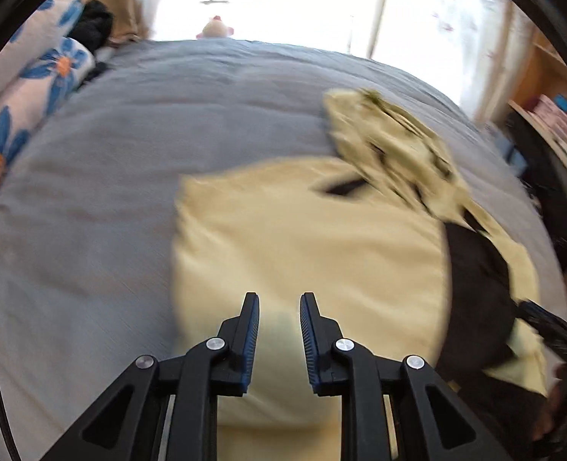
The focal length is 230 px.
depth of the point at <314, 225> 8.7 inches
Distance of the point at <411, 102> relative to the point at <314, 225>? 24.1 inches
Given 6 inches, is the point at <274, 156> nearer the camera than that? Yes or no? No
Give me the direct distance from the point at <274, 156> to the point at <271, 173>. 1.4 inches
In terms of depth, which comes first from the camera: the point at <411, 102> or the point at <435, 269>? The point at <435, 269>
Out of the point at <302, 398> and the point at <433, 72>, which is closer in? The point at <302, 398>
